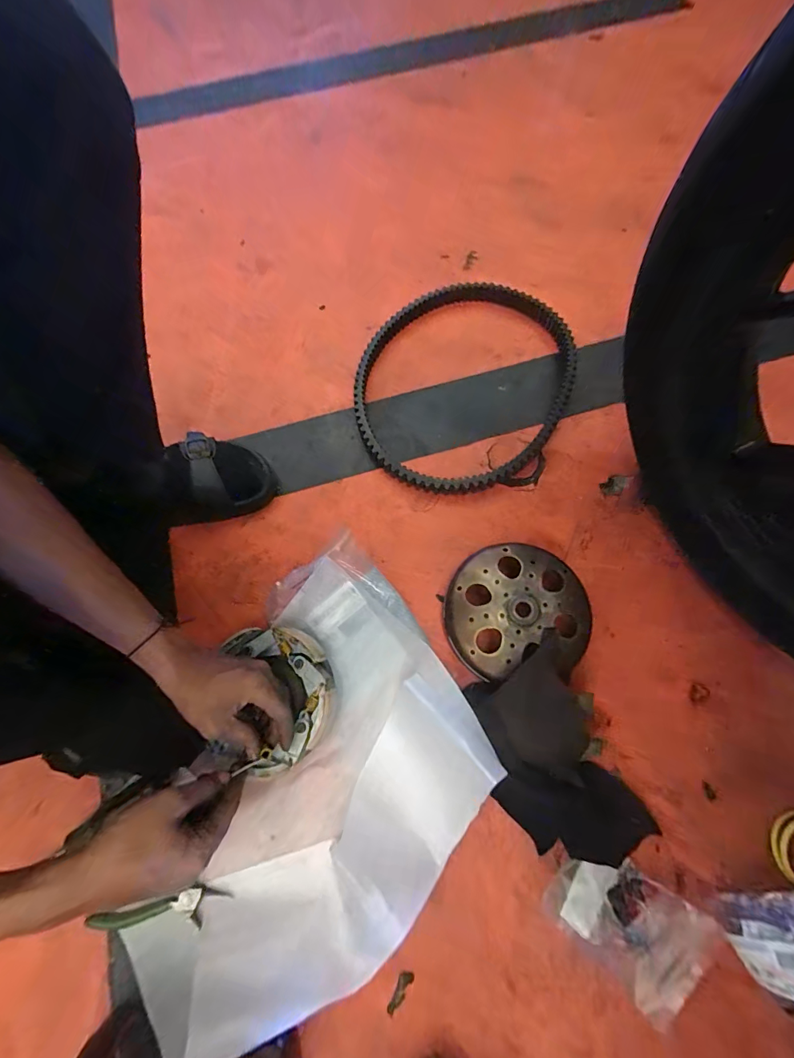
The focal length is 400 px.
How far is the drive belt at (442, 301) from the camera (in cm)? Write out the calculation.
Edges: (353, 385), (574, 385)
Actual span ≈ 30.3 cm
Apparent span = 574 - 353 = 221 px
Distance from the camera = focal length × actual span / apparent span = 400 × 30.3 / 221 = 54.8 cm
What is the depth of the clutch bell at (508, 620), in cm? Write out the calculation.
Edges: (442, 614), (592, 614)
Actual span ≈ 16.5 cm
Apparent span = 592 - 442 = 150 px
Distance from the camera = focal length × actual span / apparent span = 400 × 16.5 / 150 = 44.0 cm
